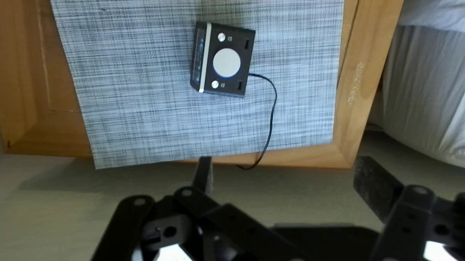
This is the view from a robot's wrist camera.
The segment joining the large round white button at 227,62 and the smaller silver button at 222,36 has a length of 4 centimetres.
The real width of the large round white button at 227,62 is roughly 4 centimetres.
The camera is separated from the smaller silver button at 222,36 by 37 centimetres.
